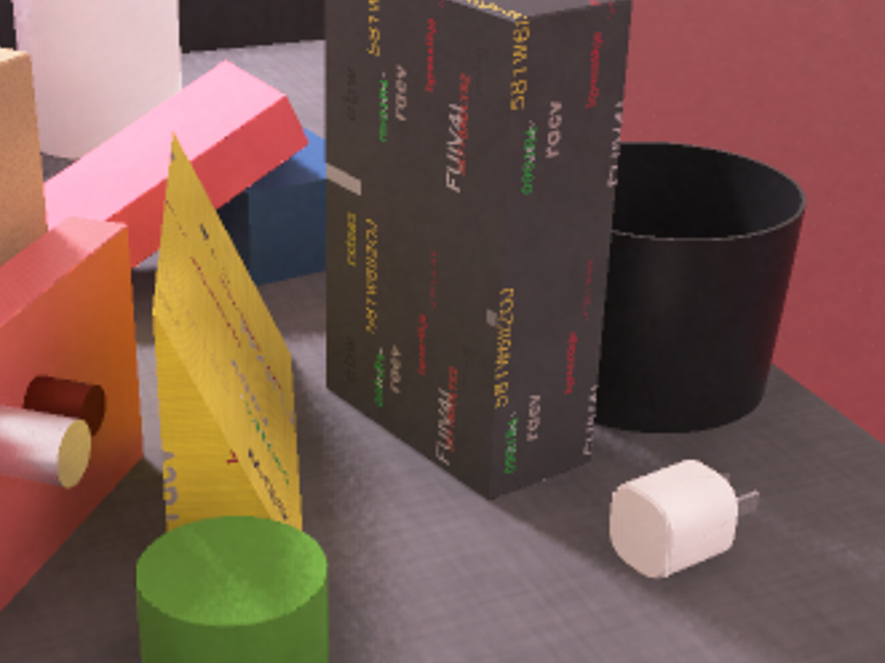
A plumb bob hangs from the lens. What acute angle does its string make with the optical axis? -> 64°.
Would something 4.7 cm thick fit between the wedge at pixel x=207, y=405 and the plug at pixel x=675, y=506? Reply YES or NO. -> YES.
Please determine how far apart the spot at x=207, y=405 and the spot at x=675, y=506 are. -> 14.2 cm.
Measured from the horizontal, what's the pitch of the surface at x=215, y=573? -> 0°.
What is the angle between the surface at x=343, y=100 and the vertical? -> 0°.
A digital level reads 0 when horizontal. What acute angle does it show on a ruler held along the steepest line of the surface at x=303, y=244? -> 90°.
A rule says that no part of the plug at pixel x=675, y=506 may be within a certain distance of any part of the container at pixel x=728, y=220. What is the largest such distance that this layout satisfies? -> 5.5 cm.
